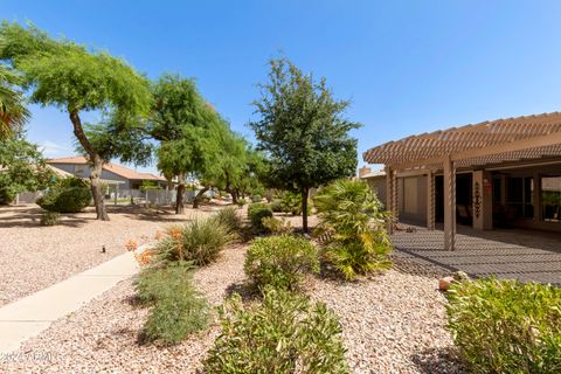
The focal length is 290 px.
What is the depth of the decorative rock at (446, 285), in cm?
494.7
